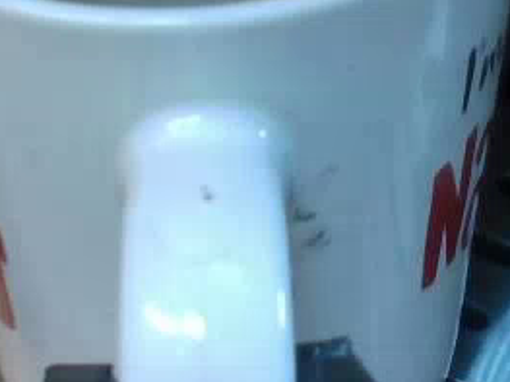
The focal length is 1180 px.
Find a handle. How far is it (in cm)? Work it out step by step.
Pixel: (204, 365)
Opposite edges: (119, 362), (293, 362)
Size in pixels = 293 - 119 = 174 px
Real size ≈ 1.5 cm
Depth = focal length · real size / size in pixels = 1180 · 1.5 / 174 = 10.2 cm
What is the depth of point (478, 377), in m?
0.21
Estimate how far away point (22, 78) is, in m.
0.13
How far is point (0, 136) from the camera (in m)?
0.14
